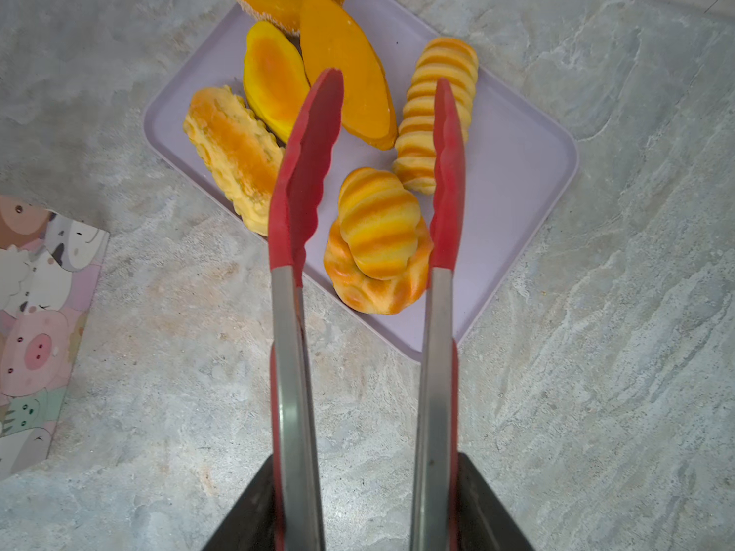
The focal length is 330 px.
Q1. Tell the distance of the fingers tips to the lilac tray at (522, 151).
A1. 34.6 centimetres

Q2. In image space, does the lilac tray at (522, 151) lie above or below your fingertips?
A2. above

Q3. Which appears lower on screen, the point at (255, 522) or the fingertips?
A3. the point at (255, 522)

